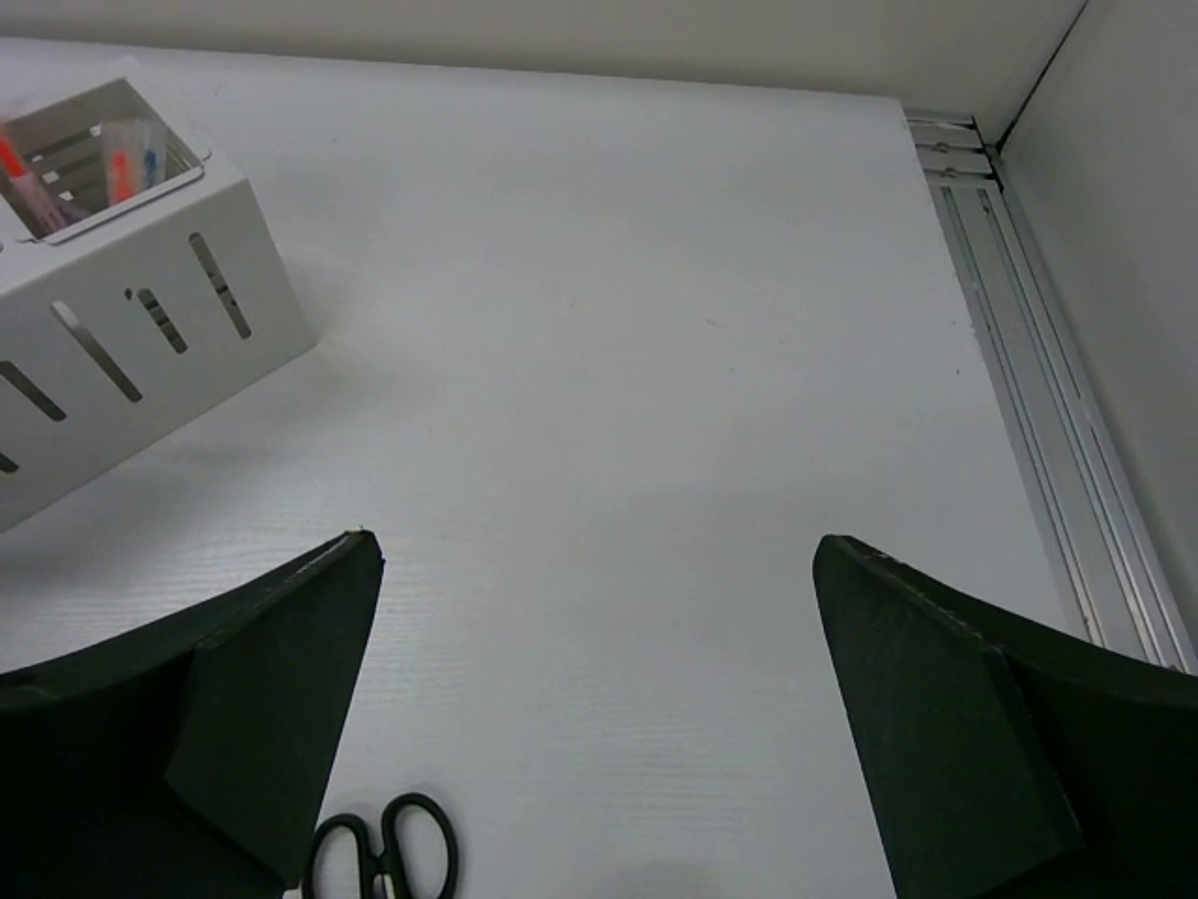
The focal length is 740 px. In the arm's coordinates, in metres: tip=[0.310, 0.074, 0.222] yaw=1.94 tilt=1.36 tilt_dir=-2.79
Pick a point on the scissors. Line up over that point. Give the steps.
Scissors: at (395, 869)
Going straight down, the gripper lands at: (558, 723)
Error right in the image: about -0.067 m
Error up in the image: about -0.061 m
Image right, in the arm's axes = (cos(yaw), sin(yaw)) = (cos(1.94), sin(1.94)) = (-0.361, 0.933)
Image up, in the arm's axes = (-sin(yaw), cos(yaw)) = (-0.933, -0.361)
Move = error right * image right + error up * image up = -0.067 * (-0.361, 0.933) + (-0.061) * (-0.933, -0.361) = (0.081, -0.040) m
New position = tip + move = (0.310, 0.074) + (0.081, -0.040) = (0.391, 0.034) m
Distance to move = sqrt(0.081^2 + (-0.040)^2) = 0.090 m
Lined up already (within 0.02 m)? 0.090 >= 0.02, so no
